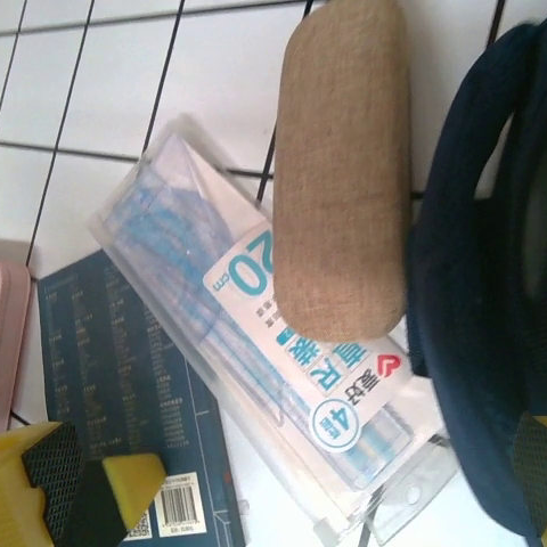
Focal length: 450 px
- On a mirror-reversed display of this view, which side of the navy book at x=128, y=388 would the packet at x=298, y=377 show up on, right or left?
= left
- Is a leftward move in the image the correct choice for getting from the navy book at x=128, y=388 to the packet at x=298, y=377?
= no
